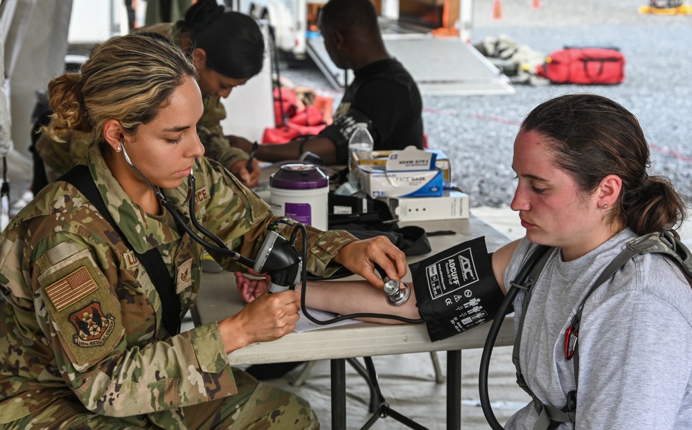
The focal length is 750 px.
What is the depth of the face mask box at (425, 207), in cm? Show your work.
Edge pixels: (381, 200), (468, 196)
Actual size ≈ 25.2 cm
Size in pixels = √((468 − 381)² + (200 − 196)²) = 87 px
Depth = focal length × actual size / size in pixels = 750 × 25.2 / 87 = 217.2 cm
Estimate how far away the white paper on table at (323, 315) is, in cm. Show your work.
Edge pixels: (294, 332), (361, 321)
Actual size ≈ 13.5 cm
Size in pixels = √((361 − 294)² + (332 − 321)²) = 68 px
Depth = focal length × actual size / size in pixels = 750 × 13.5 / 68 = 148.9 cm
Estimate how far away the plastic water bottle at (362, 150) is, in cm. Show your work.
Edge pixels: (359, 123), (359, 189)
Actual size ≈ 25.3 cm
Size in pixels = 189 − 123 = 66 px
Depth = focal length × actual size / size in pixels = 750 × 25.3 / 66 = 287.5 cm
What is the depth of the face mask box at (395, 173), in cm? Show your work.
Edge pixels: (358, 172), (443, 170)
Actual size ≈ 24.9 cm
Size in pixels = √((443 − 358)² + (172 − 170)²) = 85 px
Depth = focal length × actual size / size in pixels = 750 × 24.9 / 85 = 219.7 cm
